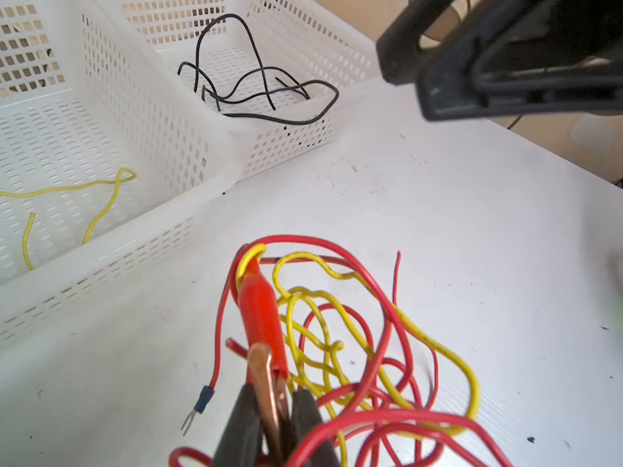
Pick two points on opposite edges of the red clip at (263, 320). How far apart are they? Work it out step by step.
True size ≈ 1.1 cm
Edges: (244, 324), (279, 317)
Size in pixels = √((279 − 244)² + (324 − 317)²) = 36 px
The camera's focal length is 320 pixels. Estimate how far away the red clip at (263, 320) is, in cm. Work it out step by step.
Distance = focal length × true size / size in pixels = 320 × 1.1 / 36 = 9.8 cm
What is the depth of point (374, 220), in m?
0.366
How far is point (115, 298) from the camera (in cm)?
27.0
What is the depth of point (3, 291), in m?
0.157
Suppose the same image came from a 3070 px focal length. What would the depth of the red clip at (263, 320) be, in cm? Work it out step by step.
Distance = focal length × true size / size in pixels = 3070 × 1.1 / 36 = 93.8 cm
